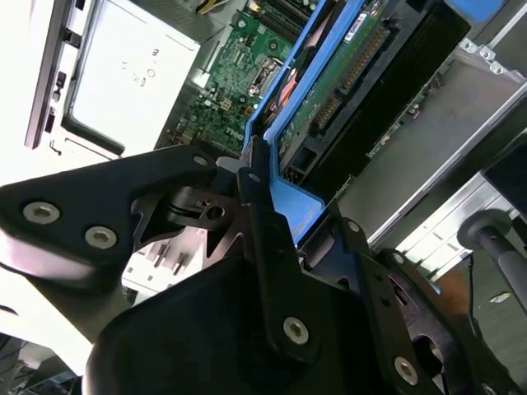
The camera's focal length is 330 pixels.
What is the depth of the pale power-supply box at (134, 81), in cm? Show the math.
Physical size ≈ 7.8 cm
Edges: (83, 58), (174, 100)
Size in pixels = √((174 − 83)² + (100 − 58)²) = 100 px
Depth = focal length × physical size / size in pixels = 330 × 7.8 / 100 = 25.7 cm
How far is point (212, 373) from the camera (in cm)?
5.9
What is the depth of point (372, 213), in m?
0.366
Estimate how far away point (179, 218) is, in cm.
10.6
